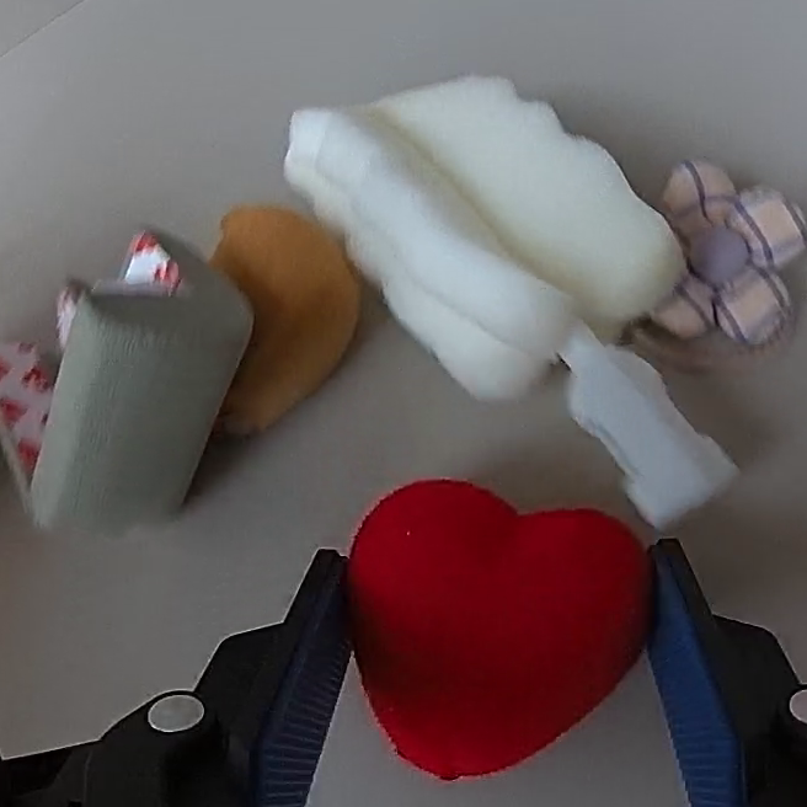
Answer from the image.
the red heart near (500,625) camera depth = 3.9 in
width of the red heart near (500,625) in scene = 1.7 in
